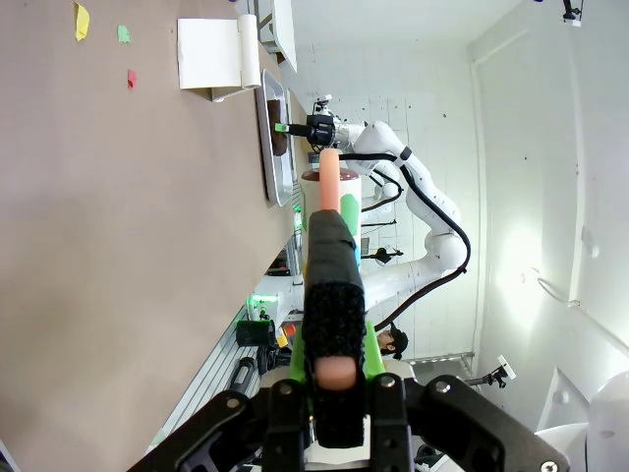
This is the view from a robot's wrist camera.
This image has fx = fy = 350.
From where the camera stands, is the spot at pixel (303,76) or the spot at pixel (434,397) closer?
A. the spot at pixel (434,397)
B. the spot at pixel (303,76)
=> A.
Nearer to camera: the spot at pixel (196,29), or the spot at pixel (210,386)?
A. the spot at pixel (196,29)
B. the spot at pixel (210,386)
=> A.
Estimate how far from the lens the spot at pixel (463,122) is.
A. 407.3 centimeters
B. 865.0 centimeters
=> A.
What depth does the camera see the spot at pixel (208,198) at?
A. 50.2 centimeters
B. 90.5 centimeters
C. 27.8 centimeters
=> A.
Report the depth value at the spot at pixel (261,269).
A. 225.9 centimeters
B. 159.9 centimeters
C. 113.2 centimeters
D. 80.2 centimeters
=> D.
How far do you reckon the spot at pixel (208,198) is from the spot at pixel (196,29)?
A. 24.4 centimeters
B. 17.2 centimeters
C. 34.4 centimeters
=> A.
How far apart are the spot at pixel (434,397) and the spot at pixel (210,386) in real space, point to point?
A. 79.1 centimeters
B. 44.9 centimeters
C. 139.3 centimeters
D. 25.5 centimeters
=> A.
